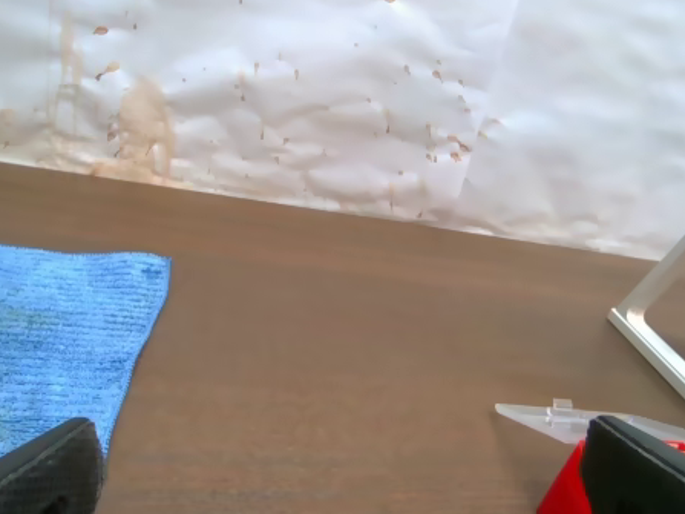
Prompt: Taking the surface at (448,474) as the closer one, how much farther is the surface at (662,408) (cm)? A rough figure will do.
Response: 11cm

Prompt: Okay, the surface at (334,273) versus the surface at (259,481): which one's closer to the camera?
Response: the surface at (259,481)

Prompt: The surface at (434,336) vs the surface at (632,319): is the first one farther from the camera? (yes/no)
Response: no

Prompt: Check: the surface at (57,126) nearer than 70cm to camera? (yes/no)
Response: yes

Prompt: Find the real distance, not the image one, between the surface at (448,474) and the surface at (434,336). (in cm) A rough figure will do.
Response: 15cm

